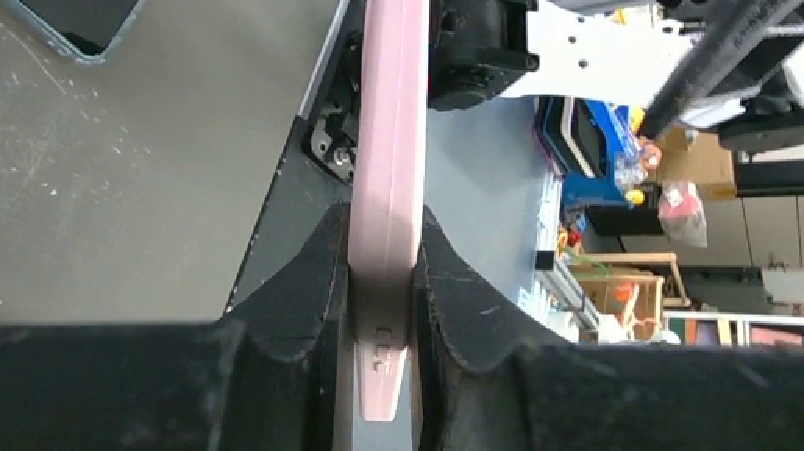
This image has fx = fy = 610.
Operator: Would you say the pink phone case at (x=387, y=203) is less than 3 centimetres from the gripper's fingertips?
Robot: No.
